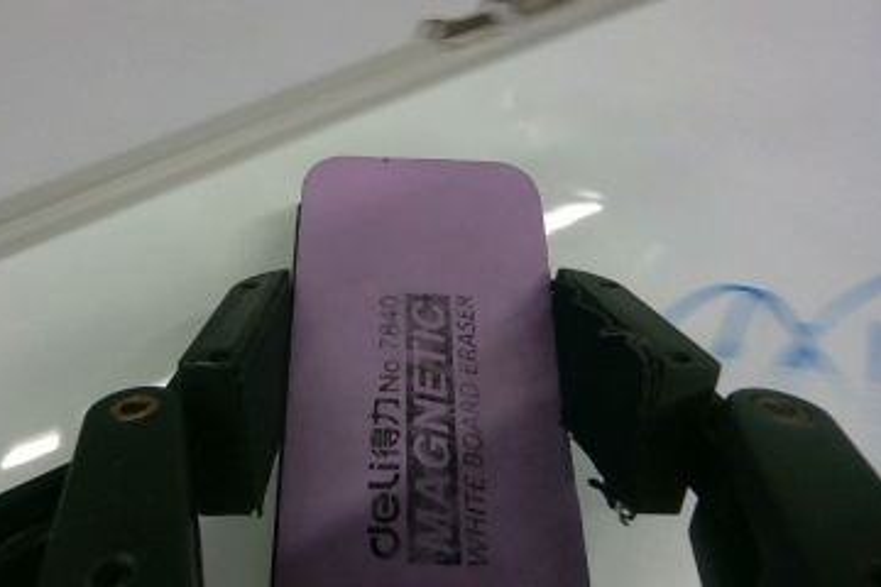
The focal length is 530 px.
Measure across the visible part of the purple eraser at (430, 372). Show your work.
Actual size ≈ 4.3 cm
Endpoints: (292, 372), (556, 372)
Size in the image = 556 - 292 = 264 px
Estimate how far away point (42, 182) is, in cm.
14.8
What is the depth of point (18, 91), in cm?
17.5
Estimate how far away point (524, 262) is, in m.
0.09
